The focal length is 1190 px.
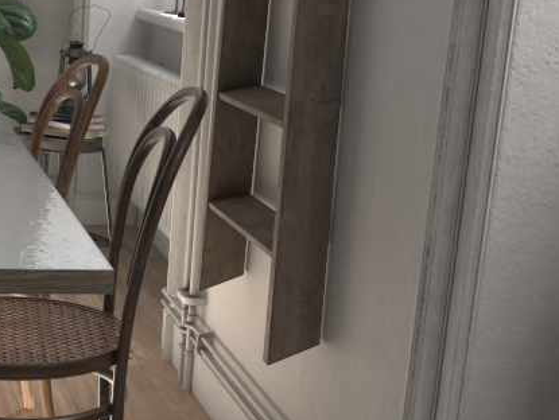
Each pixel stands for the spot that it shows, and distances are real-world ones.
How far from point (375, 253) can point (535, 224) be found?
0.43 metres

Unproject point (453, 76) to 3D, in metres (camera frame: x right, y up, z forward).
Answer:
(0.26, 0.20, 1.79)

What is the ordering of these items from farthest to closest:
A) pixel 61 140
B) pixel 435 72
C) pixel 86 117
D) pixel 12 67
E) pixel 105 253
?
pixel 12 67 → pixel 105 253 → pixel 61 140 → pixel 86 117 → pixel 435 72

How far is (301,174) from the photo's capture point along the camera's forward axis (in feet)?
7.55

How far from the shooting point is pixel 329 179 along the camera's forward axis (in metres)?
2.32

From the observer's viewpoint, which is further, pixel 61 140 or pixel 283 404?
pixel 61 140

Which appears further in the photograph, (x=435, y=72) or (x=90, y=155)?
(x=90, y=155)

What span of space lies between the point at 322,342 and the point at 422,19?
2.36 ft

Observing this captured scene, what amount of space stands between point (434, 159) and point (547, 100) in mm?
193

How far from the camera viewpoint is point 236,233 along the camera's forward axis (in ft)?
9.35

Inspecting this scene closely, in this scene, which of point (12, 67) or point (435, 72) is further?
point (12, 67)

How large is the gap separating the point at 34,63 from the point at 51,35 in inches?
5.9

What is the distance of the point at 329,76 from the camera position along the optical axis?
2285 millimetres

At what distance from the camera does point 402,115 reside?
2.05 metres

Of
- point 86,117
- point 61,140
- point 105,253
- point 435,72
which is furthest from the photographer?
point 105,253

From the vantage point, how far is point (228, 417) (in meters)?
2.94

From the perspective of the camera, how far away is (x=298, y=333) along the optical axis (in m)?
2.36

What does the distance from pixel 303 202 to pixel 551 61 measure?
71cm

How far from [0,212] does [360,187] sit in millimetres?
774

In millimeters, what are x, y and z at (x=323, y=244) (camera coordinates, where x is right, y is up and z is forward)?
(87, -68, 2339)

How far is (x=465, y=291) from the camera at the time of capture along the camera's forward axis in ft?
5.85

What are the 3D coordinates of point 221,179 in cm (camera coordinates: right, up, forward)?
(-13, 7, 281)

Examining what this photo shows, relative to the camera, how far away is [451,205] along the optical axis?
1.82 metres
